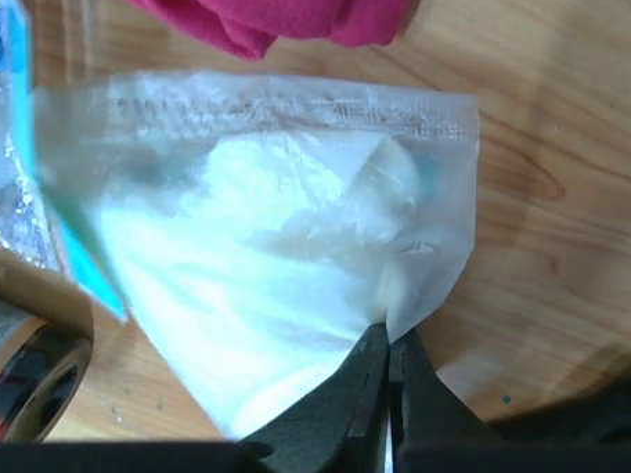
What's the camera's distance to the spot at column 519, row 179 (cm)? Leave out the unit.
12.0
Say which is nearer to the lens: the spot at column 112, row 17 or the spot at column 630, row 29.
spot at column 630, row 29
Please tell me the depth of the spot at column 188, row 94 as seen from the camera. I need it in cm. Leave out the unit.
13.2
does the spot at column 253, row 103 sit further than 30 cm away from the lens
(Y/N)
N
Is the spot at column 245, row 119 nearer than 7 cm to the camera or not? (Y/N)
N
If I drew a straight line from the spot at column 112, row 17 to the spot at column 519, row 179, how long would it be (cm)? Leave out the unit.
8.9
